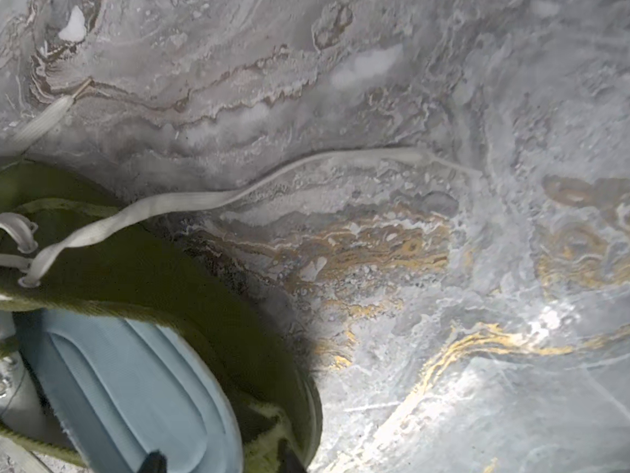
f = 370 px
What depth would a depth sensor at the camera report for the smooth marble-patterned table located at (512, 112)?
7.7 inches

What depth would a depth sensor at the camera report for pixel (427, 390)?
7.9 inches

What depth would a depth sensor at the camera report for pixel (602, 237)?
7.6 inches

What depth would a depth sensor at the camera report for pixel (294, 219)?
8.1 inches

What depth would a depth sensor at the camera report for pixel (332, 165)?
8.0 inches

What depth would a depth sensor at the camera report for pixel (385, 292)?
7.9 inches

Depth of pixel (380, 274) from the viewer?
7.9 inches

